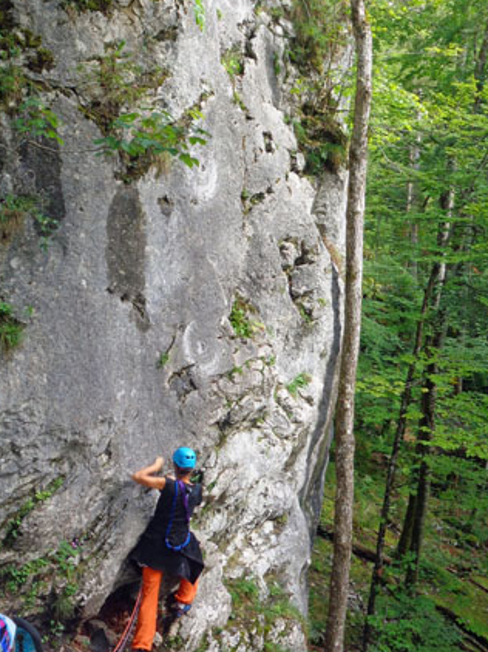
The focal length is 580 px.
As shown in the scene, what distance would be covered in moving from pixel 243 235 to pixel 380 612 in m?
8.54

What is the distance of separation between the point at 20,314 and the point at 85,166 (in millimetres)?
1697

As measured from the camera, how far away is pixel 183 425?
6855 millimetres

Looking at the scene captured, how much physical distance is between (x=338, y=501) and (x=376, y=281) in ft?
22.6

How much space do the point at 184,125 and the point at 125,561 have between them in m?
5.02

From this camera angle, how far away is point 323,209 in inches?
414

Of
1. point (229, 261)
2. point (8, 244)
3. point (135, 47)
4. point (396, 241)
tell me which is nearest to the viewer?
point (8, 244)

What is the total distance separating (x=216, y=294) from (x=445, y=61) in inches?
350

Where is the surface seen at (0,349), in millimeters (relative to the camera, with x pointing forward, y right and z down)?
(5078, -2228, 217)

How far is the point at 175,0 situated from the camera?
22.2 ft

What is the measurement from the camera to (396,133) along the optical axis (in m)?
12.1

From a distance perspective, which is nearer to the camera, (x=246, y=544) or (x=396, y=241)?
(x=246, y=544)

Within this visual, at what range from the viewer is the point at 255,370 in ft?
26.7

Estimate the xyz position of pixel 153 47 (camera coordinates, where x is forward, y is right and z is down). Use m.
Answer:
(6.50, -1.05, -3.24)

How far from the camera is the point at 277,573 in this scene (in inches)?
337

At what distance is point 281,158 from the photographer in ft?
30.4

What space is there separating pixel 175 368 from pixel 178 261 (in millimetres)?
1265

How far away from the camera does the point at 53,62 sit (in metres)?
5.61

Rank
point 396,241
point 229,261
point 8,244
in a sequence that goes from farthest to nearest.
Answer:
point 396,241 → point 229,261 → point 8,244

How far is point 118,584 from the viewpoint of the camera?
619 centimetres

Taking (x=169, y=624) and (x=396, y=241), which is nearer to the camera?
(x=169, y=624)

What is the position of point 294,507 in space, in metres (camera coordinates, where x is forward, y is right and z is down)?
(9.12, 0.74, 2.79)

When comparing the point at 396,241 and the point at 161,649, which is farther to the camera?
the point at 396,241
